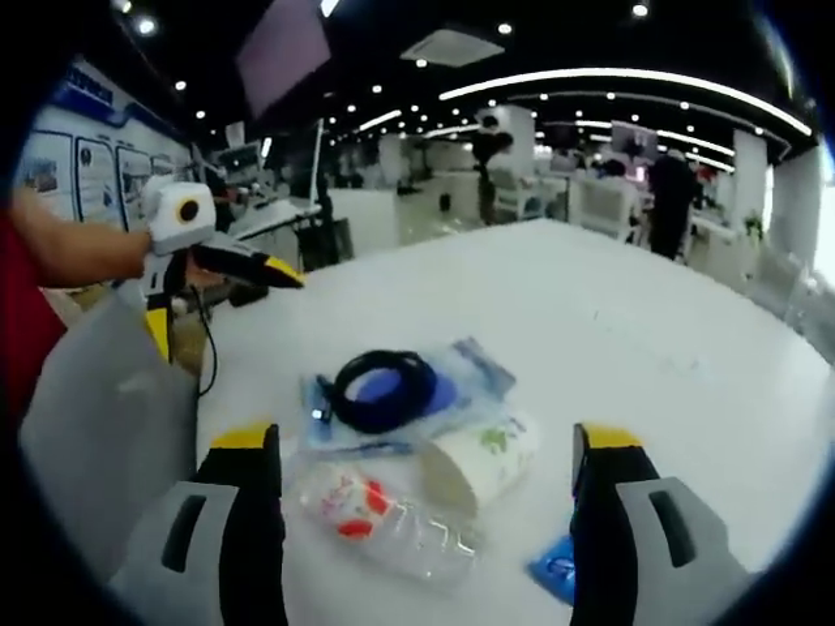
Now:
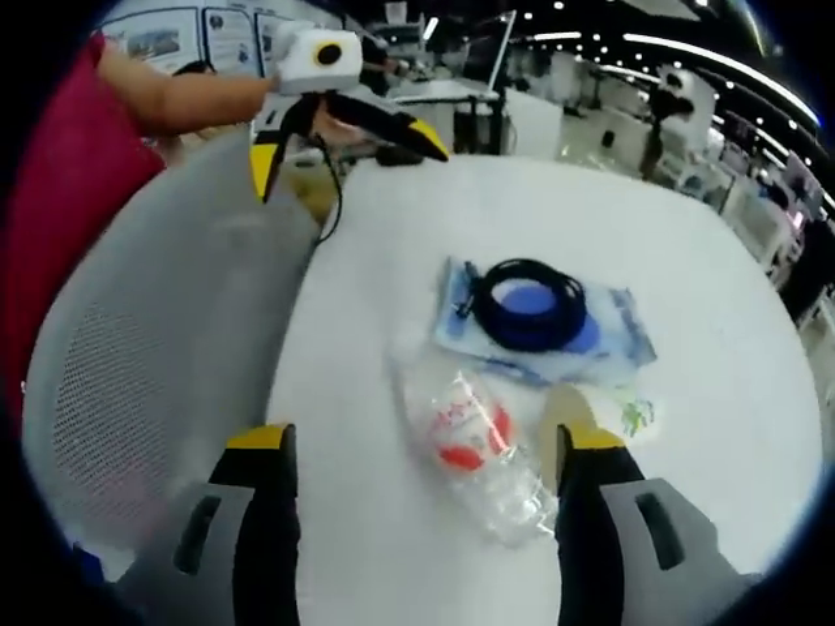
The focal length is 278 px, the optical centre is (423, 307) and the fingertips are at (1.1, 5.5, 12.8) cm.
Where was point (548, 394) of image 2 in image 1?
[421, 456]
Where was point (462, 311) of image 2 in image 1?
[324, 416]
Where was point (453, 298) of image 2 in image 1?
[313, 409]
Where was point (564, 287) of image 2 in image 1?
[406, 362]
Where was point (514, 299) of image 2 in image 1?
[366, 390]
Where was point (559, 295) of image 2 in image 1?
[403, 371]
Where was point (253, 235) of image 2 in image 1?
[146, 396]
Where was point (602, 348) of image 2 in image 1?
[462, 396]
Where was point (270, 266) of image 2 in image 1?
[163, 427]
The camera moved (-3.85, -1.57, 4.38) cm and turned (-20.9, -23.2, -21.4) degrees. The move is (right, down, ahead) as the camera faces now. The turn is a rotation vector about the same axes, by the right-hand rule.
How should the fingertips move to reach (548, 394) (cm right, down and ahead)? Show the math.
In image 1: (421, 456)
Lens distortion: too large to triangulate
Depth ≈ 17.6 cm
Right of the camera ≈ 8.9 cm
Down from the camera ≈ 6.2 cm
From the fingertips = (right, down, depth) − fingertips = (8.9, 6.2, 17.6) − (1.1, 5.5, 12.8) = (7.8, 0.7, 4.8) cm
Would closing now pinch that exact spot? no
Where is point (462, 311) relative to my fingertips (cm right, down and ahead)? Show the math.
In image 1: (324, 416)
Lens distortion: too large to triangulate
Depth ≈ 24.1 cm
Right of the camera = (x − centre x) × depth / focal length = (462 − 423) × 24.1 / 278 = 3.4 cm
Down from the camera = (y − centre y) × depth / focal length = (311 − 307) × 24.1 / 278 = 0.3 cm
From the fingertips = (right, down, depth) − fingertips = (3.4, 0.3, 24.1) − (1.1, 5.5, 12.8) = (2.3, -5.2, 11.3) cm
Would closing now pinch that exact spot? no
